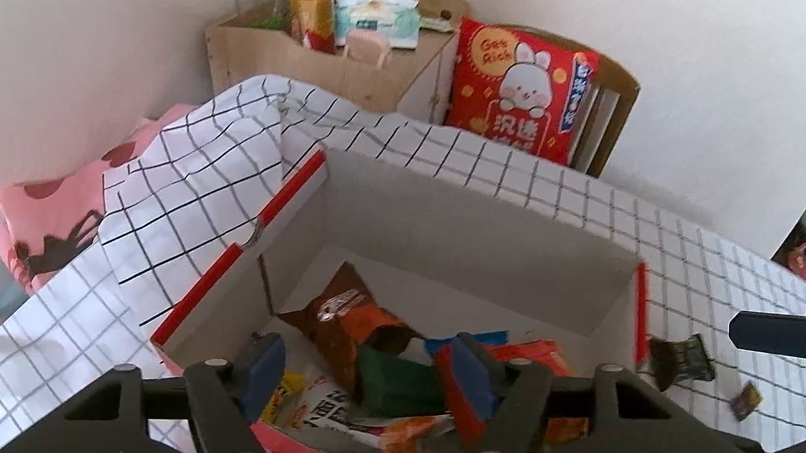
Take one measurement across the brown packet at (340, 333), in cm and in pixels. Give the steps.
Actual span ≈ 5.4 cm
Edges: (321, 353), (375, 301)
Span in pixels = √((375 − 321)² + (353 − 301)²) = 75 px
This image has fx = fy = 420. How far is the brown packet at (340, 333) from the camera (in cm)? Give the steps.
Distance = focal length × actual span ÷ span in pixels = 420 × 5.4 ÷ 75 = 30.2 cm
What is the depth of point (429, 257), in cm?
36.6
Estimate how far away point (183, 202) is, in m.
0.40
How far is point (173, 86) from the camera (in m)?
0.59
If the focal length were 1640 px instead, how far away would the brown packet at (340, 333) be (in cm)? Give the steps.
Distance = focal length × actual span ÷ span in pixels = 1640 × 5.4 ÷ 75 = 118.1 cm
